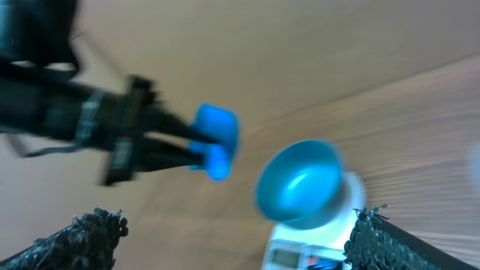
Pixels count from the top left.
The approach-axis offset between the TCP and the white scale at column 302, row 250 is 22 centimetres.
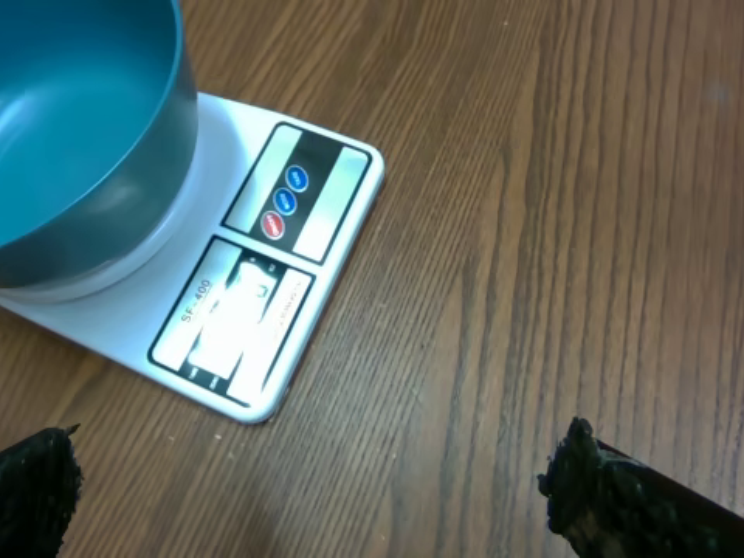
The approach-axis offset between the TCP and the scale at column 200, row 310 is 13 centimetres.
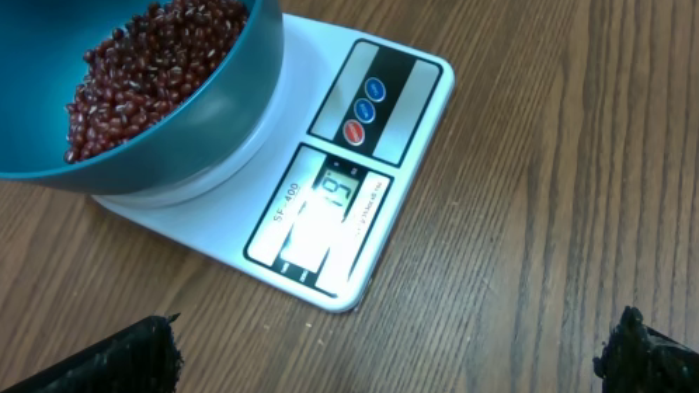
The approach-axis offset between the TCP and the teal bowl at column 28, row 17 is 19 centimetres.
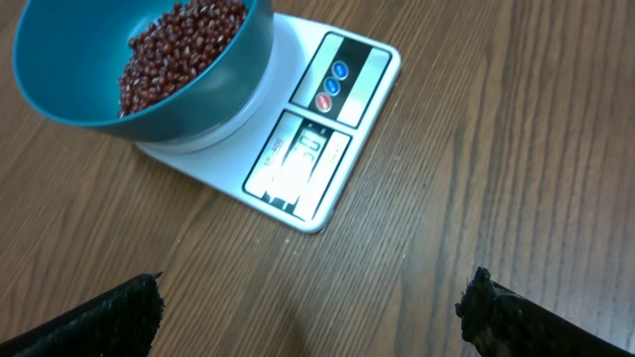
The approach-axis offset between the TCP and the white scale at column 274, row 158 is 14 centimetres.
